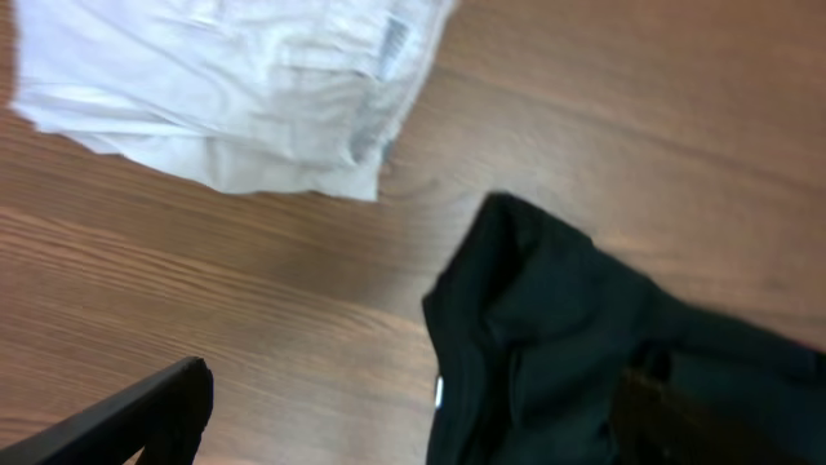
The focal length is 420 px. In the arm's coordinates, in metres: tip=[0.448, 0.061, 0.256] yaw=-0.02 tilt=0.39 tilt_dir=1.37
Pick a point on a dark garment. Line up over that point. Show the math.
Dark garment: at (546, 315)
Spot straight below the gripper: (390, 250)
Error right in the picture ≈ 0.136 m
Error up in the picture ≈ -0.055 m
Picture right, in the arm's axes = (cos(yaw), sin(yaw)) = (cos(-0.02), sin(-0.02)) = (1.000, -0.020)
Picture up, in the arm's axes = (-sin(yaw), cos(yaw)) = (0.020, 1.000)
Move = error right × picture right + error up × picture up = 0.136 × (1.000, -0.020) + (-0.055) × (0.020, 1.000) = (0.135, -0.058) m
Target = tip + move = (0.448, 0.061) + (0.135, -0.058) = (0.583, 0.003) m
Distance to move = √(0.135² + (-0.058)²) = 0.147 m
Already lined up (within 0.02 m)? 0.147 ≥ 0.02, so no
